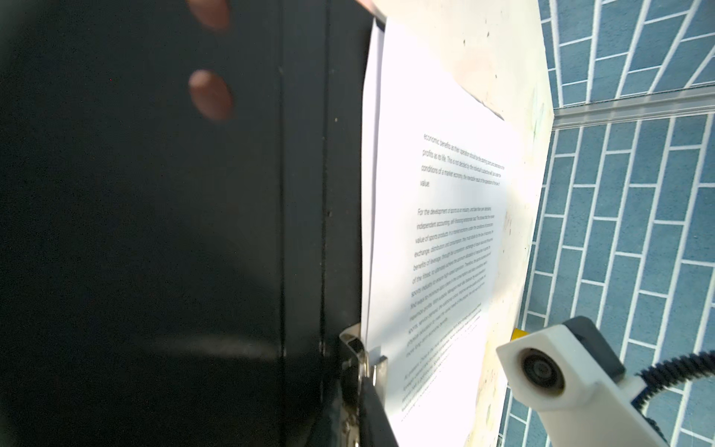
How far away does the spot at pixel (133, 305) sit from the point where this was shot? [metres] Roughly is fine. 0.05 m.
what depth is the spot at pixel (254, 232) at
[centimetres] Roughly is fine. 6 cm.
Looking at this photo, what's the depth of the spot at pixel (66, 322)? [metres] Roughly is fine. 0.04 m.
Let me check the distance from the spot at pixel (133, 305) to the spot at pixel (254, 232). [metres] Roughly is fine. 0.03 m.
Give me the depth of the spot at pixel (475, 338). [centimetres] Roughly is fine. 26 cm.
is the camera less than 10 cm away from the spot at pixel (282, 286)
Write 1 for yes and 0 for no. 1
